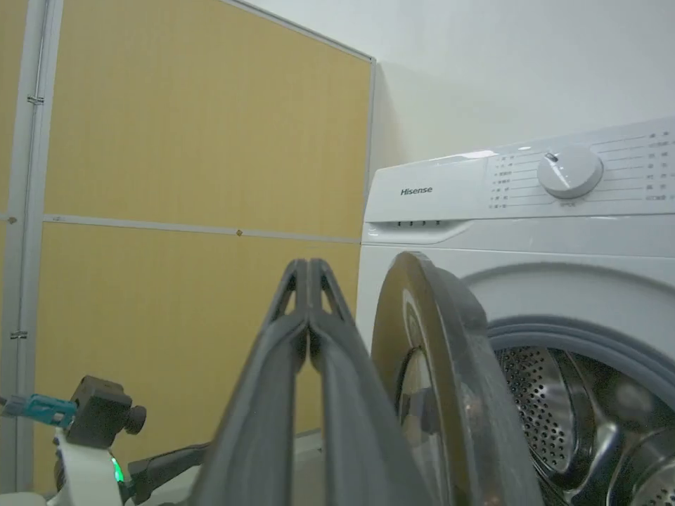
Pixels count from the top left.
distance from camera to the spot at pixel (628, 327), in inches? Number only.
13.9
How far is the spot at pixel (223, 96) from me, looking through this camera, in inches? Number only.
39.3
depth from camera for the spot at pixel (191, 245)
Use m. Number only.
0.964
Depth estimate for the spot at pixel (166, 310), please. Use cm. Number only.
93.3
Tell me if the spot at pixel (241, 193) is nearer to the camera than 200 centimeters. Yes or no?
Yes
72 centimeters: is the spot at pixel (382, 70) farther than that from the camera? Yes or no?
Yes
